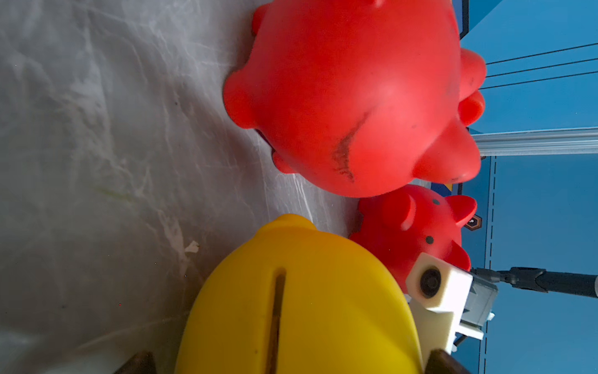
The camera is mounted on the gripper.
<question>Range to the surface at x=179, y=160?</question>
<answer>12.7 cm</answer>
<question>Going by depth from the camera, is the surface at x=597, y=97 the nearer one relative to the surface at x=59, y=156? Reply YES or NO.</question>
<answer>NO</answer>
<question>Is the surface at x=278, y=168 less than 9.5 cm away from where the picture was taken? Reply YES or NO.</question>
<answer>NO</answer>
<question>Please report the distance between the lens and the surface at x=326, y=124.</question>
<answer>12.0 cm</answer>
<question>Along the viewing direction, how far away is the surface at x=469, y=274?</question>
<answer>18.2 cm</answer>
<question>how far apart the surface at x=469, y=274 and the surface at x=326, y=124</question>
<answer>14.2 cm</answer>
